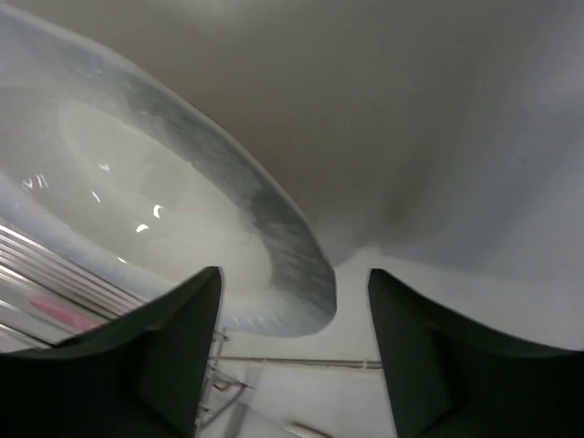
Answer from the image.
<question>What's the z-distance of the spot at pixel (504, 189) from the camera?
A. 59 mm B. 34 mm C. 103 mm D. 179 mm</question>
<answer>C</answer>
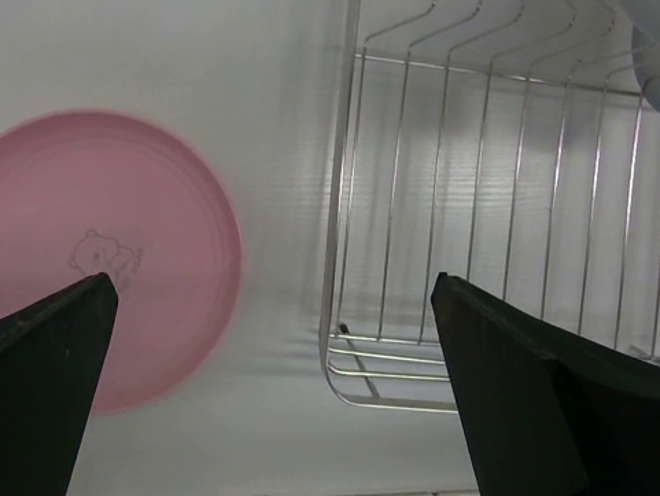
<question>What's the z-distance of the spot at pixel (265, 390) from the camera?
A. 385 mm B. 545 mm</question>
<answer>A</answer>
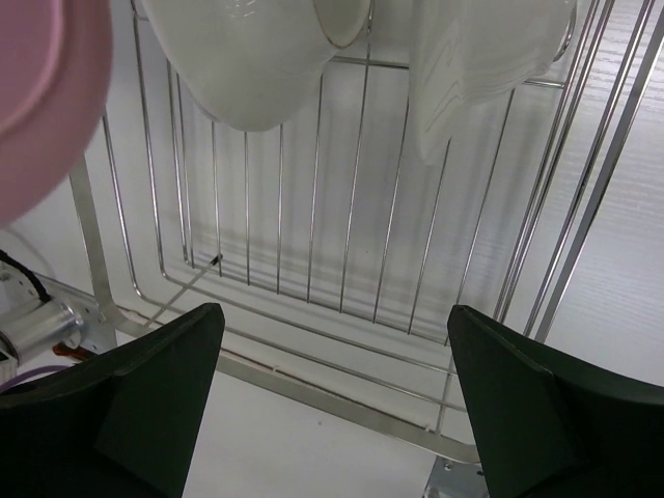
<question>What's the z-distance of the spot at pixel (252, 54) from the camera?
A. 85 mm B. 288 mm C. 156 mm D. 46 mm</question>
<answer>C</answer>
